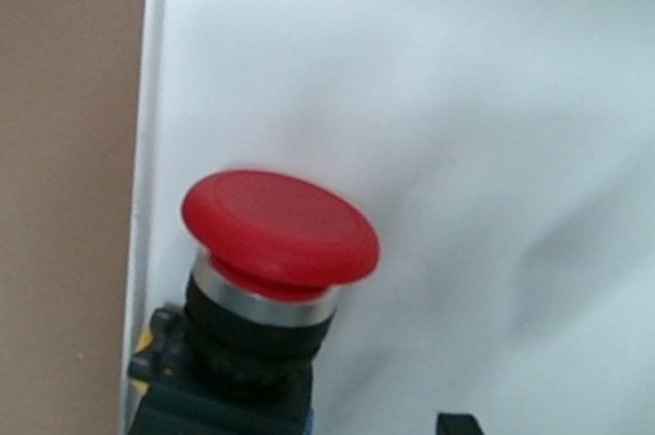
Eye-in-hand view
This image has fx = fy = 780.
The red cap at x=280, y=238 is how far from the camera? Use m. 0.143m
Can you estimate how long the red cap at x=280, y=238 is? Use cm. 3.9cm
